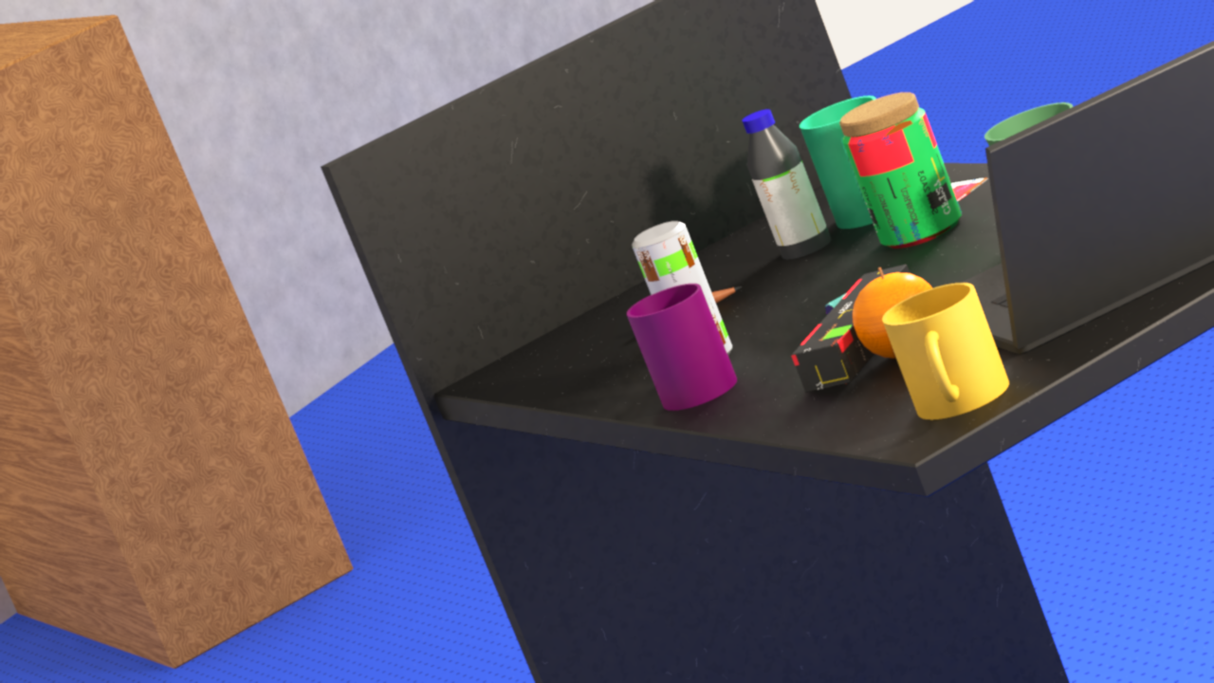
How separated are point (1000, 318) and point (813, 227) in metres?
0.512

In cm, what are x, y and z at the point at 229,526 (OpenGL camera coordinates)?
(-64.5, -31.7, -606.5)

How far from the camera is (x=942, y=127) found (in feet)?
24.934

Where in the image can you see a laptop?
(1101, 204)

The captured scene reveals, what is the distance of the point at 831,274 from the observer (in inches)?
136.20

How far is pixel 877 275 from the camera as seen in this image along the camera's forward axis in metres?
3.251

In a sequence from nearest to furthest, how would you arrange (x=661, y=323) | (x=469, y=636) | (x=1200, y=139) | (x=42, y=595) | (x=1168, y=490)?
(x=1200, y=139) → (x=661, y=323) → (x=1168, y=490) → (x=469, y=636) → (x=42, y=595)

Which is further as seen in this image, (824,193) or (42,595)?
(42,595)

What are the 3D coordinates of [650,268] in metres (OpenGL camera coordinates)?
(0.040, 0.067, -3.294)

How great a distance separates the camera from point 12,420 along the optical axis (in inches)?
242.49

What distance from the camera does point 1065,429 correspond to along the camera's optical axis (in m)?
5.481

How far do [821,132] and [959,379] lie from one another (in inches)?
27.95

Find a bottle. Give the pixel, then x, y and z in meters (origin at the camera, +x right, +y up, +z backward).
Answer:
(783, 189), at (0.177, 0.152, -3.545)

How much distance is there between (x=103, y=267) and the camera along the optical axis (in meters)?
5.931

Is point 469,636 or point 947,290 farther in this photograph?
point 469,636

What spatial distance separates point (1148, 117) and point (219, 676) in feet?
10.733

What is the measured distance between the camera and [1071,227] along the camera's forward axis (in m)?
2.939

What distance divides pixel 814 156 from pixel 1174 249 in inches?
25.58

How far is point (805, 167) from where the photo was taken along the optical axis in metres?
3.800
